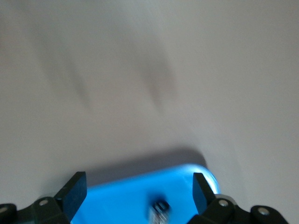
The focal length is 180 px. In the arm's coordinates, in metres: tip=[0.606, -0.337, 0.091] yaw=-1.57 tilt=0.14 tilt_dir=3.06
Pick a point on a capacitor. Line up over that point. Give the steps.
Capacitor: at (160, 209)
Going straight down, the gripper lands at: (144, 141)
Error right in the picture ≈ 0.023 m
Error up in the picture ≈ -0.099 m
Picture right, in the arm's axes = (cos(yaw), sin(yaw)) = (cos(-1.57), sin(-1.57)) = (0.001, -1.000)
Picture up, in the arm's axes = (-sin(yaw), cos(yaw)) = (1.000, 0.001)
Move = error right × picture right + error up × picture up = 0.023 × (0.001, -1.000) + (-0.099) × (1.000, 0.001) = (-0.099, -0.023) m
Goal = tip + move = (0.606, -0.337) + (-0.099, -0.023) = (0.507, -0.360) m
Length of the move = √((-0.099)² + (-0.023)²) = 0.102 m
Lined up to begin with (within 0.02 m)? 0.102 ≥ 0.02, so no
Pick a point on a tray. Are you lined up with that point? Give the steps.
Tray: at (116, 202)
Going straight down, the gripper lands at: (144, 141)
Error right in the picture ≈ -0.046 m
Error up in the picture ≈ -0.101 m
Picture right, in the arm's axes = (cos(yaw), sin(yaw)) = (cos(-1.57), sin(-1.57)) = (0.001, -1.000)
Picture up, in the arm's axes = (-sin(yaw), cos(yaw)) = (1.000, 0.001)
Move = error right × picture right + error up × picture up = -0.046 × (0.001, -1.000) + (-0.101) × (1.000, 0.001) = (-0.101, 0.046) m
Goal = tip + move = (0.606, -0.337) + (-0.101, 0.046) = (0.505, -0.291) m
Length of the move = √((-0.101)² + 0.046²) = 0.111 m
Lined up (within 0.02 m)? 0.111 ≥ 0.02, so no
